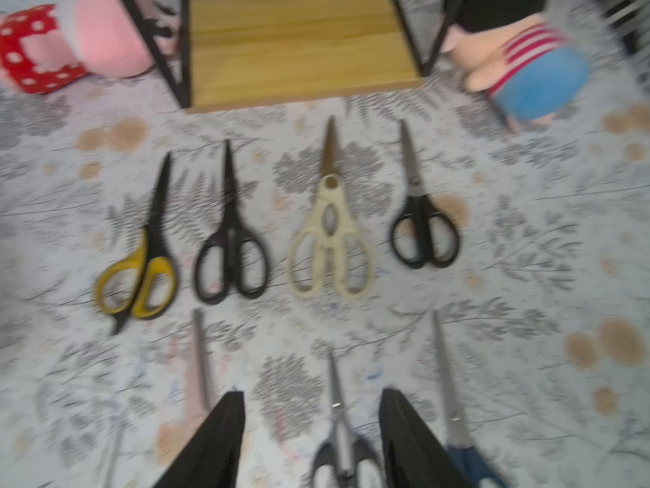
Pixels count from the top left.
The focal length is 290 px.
Operator: Side offset from my fingertips to the black scissors at <232, 235>? A rough figure will do. Don't use digits.
Robot: Left: eight centimetres.
Operator: Suppose you drive the end effector forward by 30 centimetres. Would you still come up short of the black scissors at <232, 235>?
Robot: No.
